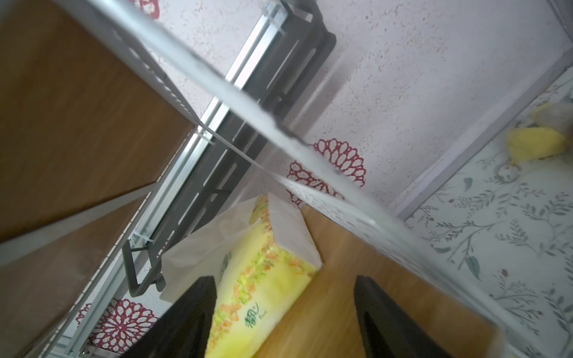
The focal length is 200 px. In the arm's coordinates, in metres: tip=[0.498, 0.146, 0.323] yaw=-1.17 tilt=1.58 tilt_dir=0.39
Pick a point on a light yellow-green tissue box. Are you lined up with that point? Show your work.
Light yellow-green tissue box: pixel (253, 248)
Where the gripper would land if lowered straight down: below the image
Offset right in the image ≈ -0.040 m
Offset up in the image ≈ 0.055 m
Image right, in the arm's axes = (cos(yaw), sin(yaw)) = (cos(-1.17), sin(-1.17)) = (0.390, -0.921)
Image up, in the arm's axes = (-sin(yaw), cos(yaw)) = (0.921, 0.390)
Move = offset right × image right + offset up × image up = -0.040 × (0.390, -0.921) + 0.055 × (0.921, 0.390) = (0.035, 0.058) m
New position = tip + move = (0.498, 0.146) + (0.035, 0.058) = (0.533, 0.204) m
Length of the move = √(0.035² + 0.058²) = 0.068 m
Lined up (within 0.02 m)? 0.068 ≥ 0.02, so no
